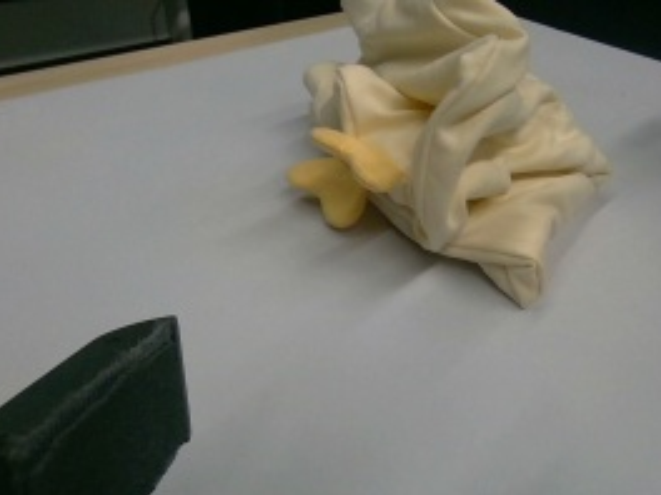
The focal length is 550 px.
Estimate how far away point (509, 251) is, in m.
0.233
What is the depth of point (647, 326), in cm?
24.5
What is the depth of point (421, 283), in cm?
25.0
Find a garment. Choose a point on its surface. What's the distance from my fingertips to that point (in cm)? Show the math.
Where the fingertips would meet: at (449, 336), depth ~ 11.4 cm
Garment: at (461, 138), depth ~ 20.3 cm
Ahead = object depth - fingertip depth = 20.3 - 11.4 = 8.9 cm
Right of the fingertips ~ 1.2 cm
Down from the fingertips ~ -6.8 cm
Straight-line distance = sqrt(ahead**2 + right**2 + down**2) = sqrt(8.9**2 + 1.2**2 + (-6.8)**2) = 11.3 cm
